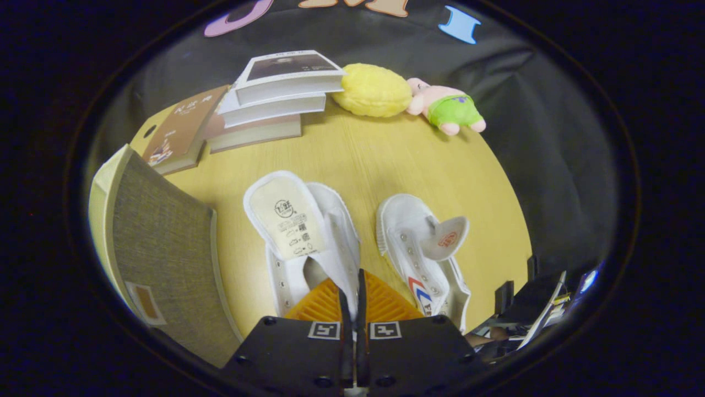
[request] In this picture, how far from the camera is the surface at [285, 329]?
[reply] 2.3 inches or so.
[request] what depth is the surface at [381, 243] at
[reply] That's 8.5 inches.
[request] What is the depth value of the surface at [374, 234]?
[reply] Depth: 9.6 inches.
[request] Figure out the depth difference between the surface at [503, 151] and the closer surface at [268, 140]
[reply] The surface at [503, 151] sits 16.3 inches further back.
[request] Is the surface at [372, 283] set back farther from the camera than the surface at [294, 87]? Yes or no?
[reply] No.
